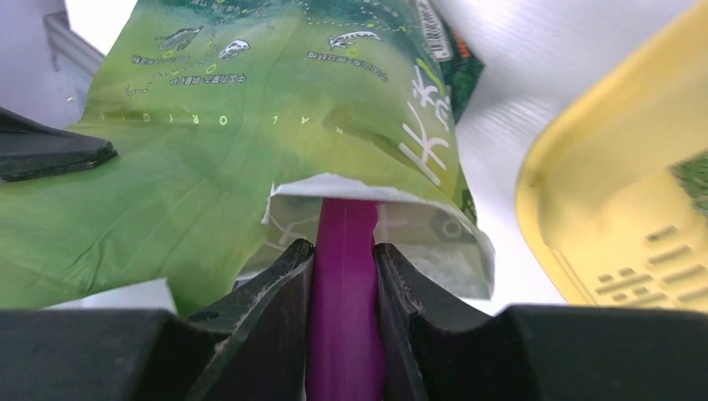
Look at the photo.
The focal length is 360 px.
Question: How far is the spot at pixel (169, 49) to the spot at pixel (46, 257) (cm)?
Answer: roughly 11.9 centimetres

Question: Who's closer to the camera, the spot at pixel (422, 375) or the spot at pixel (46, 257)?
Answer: the spot at pixel (422, 375)

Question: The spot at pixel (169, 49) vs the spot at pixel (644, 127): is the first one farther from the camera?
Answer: Yes.

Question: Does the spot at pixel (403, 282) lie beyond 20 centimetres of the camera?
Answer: No.

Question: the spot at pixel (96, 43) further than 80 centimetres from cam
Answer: No.

